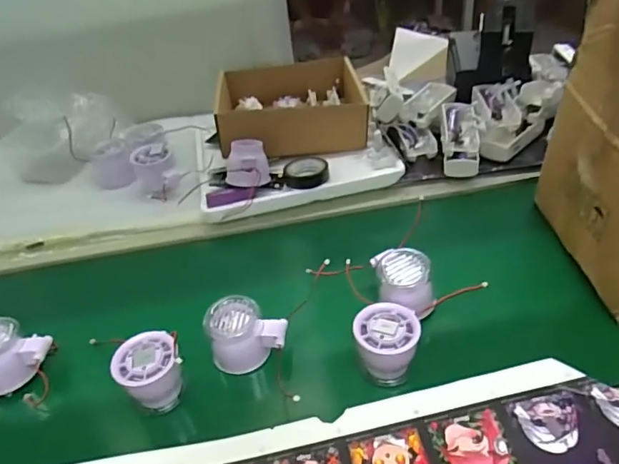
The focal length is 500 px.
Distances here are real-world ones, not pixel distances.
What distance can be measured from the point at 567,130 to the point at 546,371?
25.6 centimetres

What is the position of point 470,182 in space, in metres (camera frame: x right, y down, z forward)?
(0.217, -0.067, 0.678)

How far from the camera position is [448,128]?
689 millimetres

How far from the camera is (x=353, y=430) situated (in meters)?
0.421

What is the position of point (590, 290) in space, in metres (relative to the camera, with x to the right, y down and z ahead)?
(0.288, 0.061, 0.518)

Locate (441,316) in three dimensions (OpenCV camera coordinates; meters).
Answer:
(0.148, 0.095, 0.566)

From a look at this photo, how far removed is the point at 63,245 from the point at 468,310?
0.520m

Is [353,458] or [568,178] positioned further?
[568,178]

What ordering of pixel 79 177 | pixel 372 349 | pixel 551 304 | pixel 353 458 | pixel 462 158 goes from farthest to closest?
pixel 79 177
pixel 462 158
pixel 551 304
pixel 372 349
pixel 353 458

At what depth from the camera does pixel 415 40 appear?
1.729 m

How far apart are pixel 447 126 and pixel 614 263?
0.293m

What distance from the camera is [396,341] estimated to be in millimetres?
444

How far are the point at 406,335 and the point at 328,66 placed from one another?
51.2 cm

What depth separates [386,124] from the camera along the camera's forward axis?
73.5cm

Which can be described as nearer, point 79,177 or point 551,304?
point 551,304

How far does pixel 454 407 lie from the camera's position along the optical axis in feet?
1.385

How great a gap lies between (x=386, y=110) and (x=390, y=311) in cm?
36.1

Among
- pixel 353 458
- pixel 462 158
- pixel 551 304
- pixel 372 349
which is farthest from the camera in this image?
pixel 462 158

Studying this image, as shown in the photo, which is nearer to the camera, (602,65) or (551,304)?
(602,65)

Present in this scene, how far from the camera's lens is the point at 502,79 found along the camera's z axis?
29.12 inches

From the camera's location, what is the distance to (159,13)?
0.913m

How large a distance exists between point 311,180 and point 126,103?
1.721 ft

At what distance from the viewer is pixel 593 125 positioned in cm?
47.5
